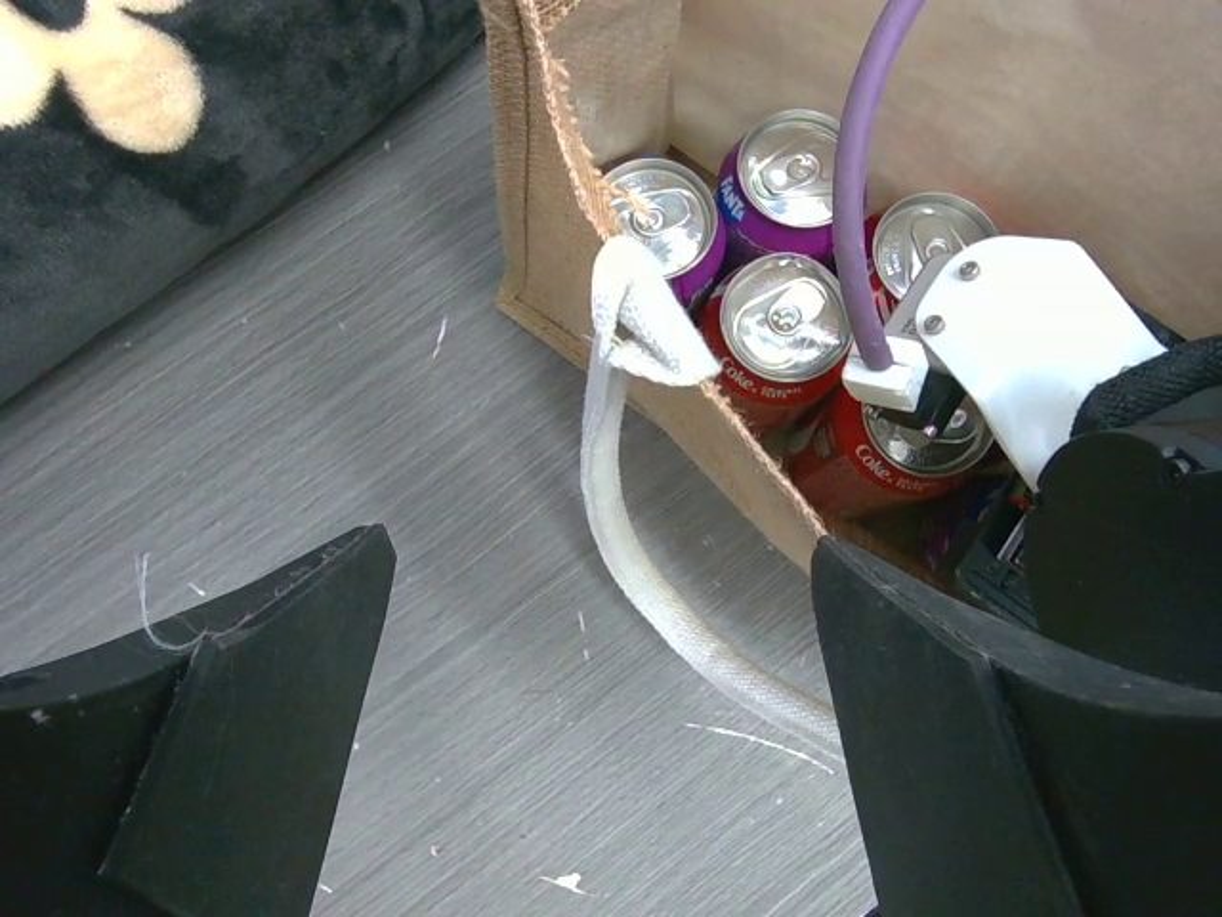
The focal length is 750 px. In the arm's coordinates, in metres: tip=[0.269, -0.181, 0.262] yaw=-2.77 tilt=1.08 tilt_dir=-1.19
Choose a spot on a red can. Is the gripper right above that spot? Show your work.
Red can: at (860, 467)
Going straight down, the gripper lands at: (611, 586)
Error right in the image ≈ 0.100 m
Error up in the image ≈ 0.046 m
Image right, in the arm's axes = (cos(yaw), sin(yaw)) = (cos(-2.77), sin(-2.77)) = (-0.932, -0.363)
Image up, in the arm's axes = (-sin(yaw), cos(yaw)) = (0.363, -0.932)
Move = error right × image right + error up × image up = 0.100 × (-0.932, -0.363) + 0.046 × (0.363, -0.932) = (-0.077, -0.079) m
Goal = tip + move = (0.269, -0.181) + (-0.077, -0.079) = (0.192, -0.260) m
Distance to move = √((-0.077)² + (-0.079)²) = 0.110 m
Lined up (within 0.02 m)? 0.110 ≥ 0.02, so no
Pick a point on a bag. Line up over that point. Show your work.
Bag: at (1058, 113)
Going straight down, the gripper lands at: (611, 586)
Error right in the image ≈ 0.172 m
Error up in the image ≈ 0.178 m
Image right, in the arm's axes = (cos(yaw), sin(yaw)) = (cos(-2.77), sin(-2.77)) = (-0.932, -0.363)
Image up, in the arm's axes = (-sin(yaw), cos(yaw)) = (0.363, -0.932)
Move = error right × image right + error up × image up = 0.172 × (-0.932, -0.363) + 0.178 × (0.363, -0.932) = (-0.096, -0.228) m
Goal = tip + move = (0.269, -0.181) + (-0.096, -0.228) = (0.173, -0.409) m
Distance to move = √((-0.096)² + (-0.228)²) = 0.247 m
Lined up already (within 0.02 m)? 0.247 ≥ 0.02, so no
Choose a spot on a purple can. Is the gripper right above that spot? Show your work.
Purple can: at (774, 182)
Going straight down, the gripper lands at: (611, 586)
Error right in the image ≈ 0.066 m
Error up in the image ≈ 0.162 m
Image right, in the arm's axes = (cos(yaw), sin(yaw)) = (cos(-2.77), sin(-2.77)) = (-0.932, -0.363)
Image up, in the arm's axes = (-sin(yaw), cos(yaw)) = (0.363, -0.932)
Move = error right × image right + error up × image up = 0.066 × (-0.932, -0.363) + 0.162 × (0.363, -0.932) = (-0.003, -0.175) m
Goal = tip + move = (0.269, -0.181) + (-0.003, -0.175) = (0.266, -0.356) m
Distance to move = √((-0.003)² + (-0.175)²) = 0.175 m
Lined up (within 0.02 m)? 0.175 ≥ 0.02, so no
